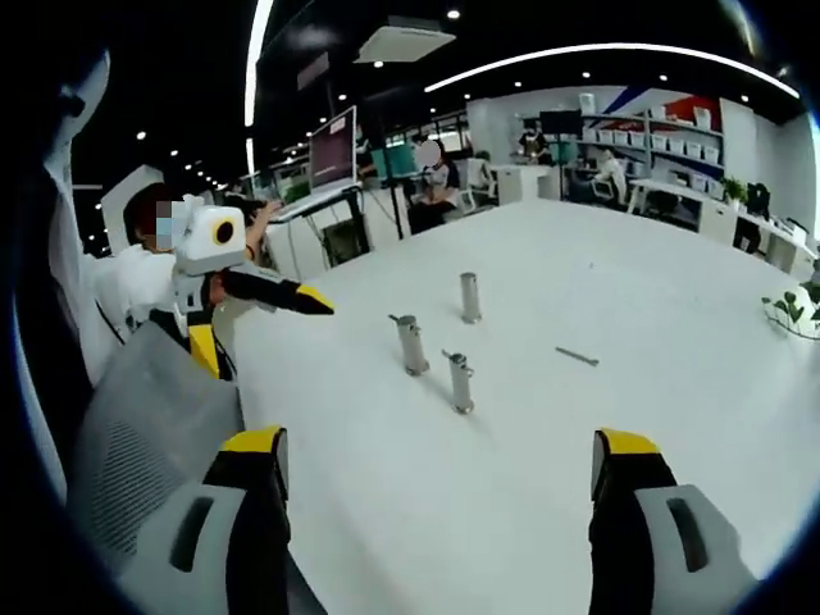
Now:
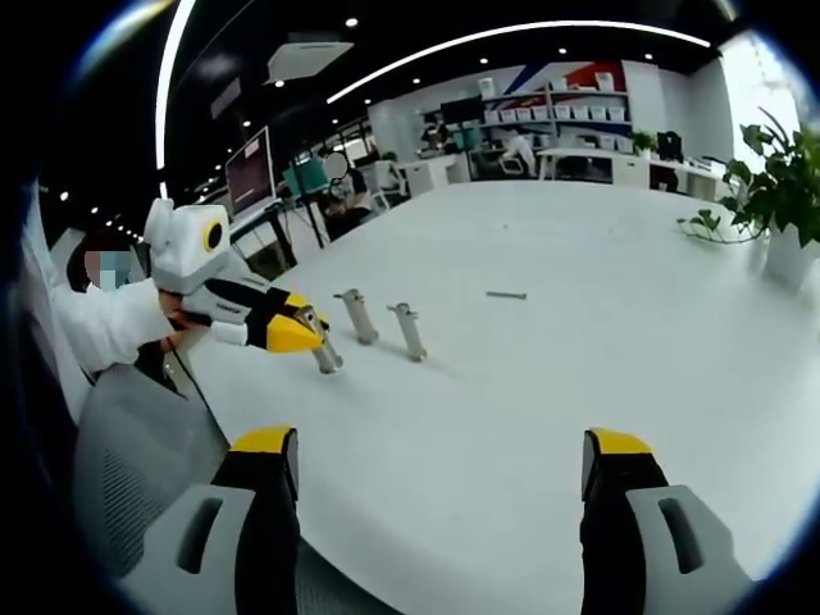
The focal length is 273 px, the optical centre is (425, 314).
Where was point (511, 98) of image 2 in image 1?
[610, 118]
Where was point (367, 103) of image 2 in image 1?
[466, 97]
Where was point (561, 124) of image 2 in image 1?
[656, 155]
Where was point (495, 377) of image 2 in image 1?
[533, 456]
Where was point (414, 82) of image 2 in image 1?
[515, 85]
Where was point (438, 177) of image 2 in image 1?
[529, 186]
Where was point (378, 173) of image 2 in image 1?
[469, 170]
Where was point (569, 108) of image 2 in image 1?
[666, 139]
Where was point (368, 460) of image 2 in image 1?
[376, 505]
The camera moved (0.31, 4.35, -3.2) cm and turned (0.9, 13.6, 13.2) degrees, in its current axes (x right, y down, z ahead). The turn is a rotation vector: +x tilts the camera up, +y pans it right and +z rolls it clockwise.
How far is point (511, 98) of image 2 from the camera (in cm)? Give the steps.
Same point in image 1: (610, 118)
Lens distortion: too large to triangulate
Depth by eye ≈ 379.6 cm
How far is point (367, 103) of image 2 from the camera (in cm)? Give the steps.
Same point in image 1: (466, 97)
Lens distortion: too large to triangulate
Depth by eye ≈ 457.1 cm
